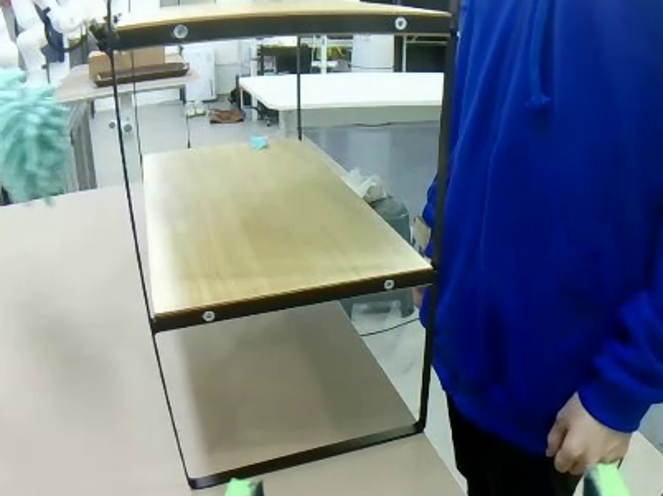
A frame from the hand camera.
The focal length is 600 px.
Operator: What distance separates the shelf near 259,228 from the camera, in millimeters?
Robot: Its depth is about 498 mm.
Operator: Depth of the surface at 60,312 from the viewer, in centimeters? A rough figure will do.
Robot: Maybe 70 cm.
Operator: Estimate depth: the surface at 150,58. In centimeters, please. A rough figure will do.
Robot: 251 cm from the camera.
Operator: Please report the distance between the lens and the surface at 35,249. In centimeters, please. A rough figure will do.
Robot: 86 cm.
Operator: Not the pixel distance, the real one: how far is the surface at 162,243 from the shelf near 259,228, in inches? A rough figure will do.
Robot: Close to 3 in.
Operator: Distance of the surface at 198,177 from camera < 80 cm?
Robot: yep
